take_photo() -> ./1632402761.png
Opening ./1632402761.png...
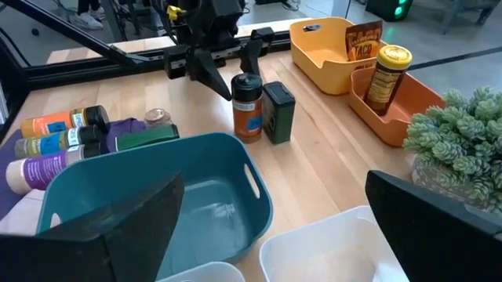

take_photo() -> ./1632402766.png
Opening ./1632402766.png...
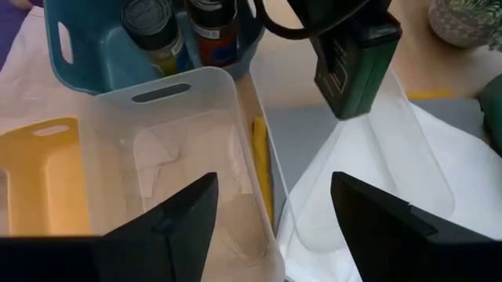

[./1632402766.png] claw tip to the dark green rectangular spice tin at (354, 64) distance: 0.124 metres.
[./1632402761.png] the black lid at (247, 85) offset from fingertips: Left: 0.016 metres, up: 0.005 metres, forward: 0.262 metres.
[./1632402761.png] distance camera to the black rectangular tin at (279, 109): 0.366 metres.
